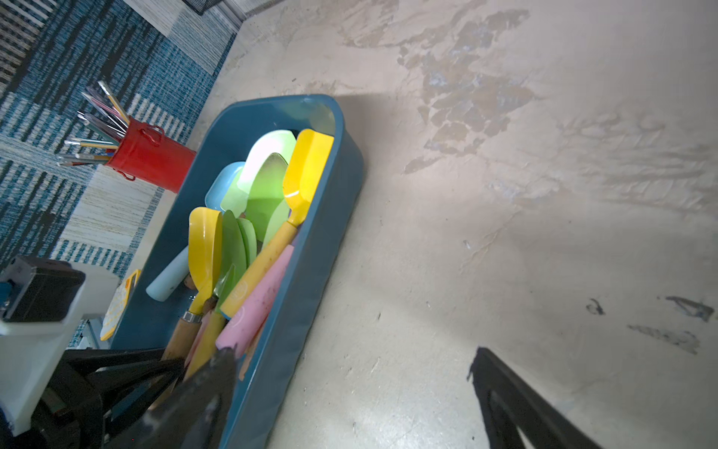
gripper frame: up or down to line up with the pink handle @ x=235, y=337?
For pointing at the pink handle @ x=235, y=337, the required vertical shift in the tool frame is down.
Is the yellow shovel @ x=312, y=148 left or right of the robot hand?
Confirmed: left.
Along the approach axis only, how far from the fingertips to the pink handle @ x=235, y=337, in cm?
Around 8.8 centimeters forward.
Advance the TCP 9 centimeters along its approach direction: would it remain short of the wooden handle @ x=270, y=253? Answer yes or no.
yes
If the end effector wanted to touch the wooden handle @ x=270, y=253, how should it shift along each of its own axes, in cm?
The gripper should go 8.9 centimeters left, 5.4 centimeters down and 15.5 centimeters forward.
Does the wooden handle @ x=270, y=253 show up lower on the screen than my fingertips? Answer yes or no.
No.
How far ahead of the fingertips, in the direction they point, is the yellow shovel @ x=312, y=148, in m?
0.222 meters ahead.
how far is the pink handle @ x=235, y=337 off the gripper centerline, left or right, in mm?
Roughly 103 millimeters left.
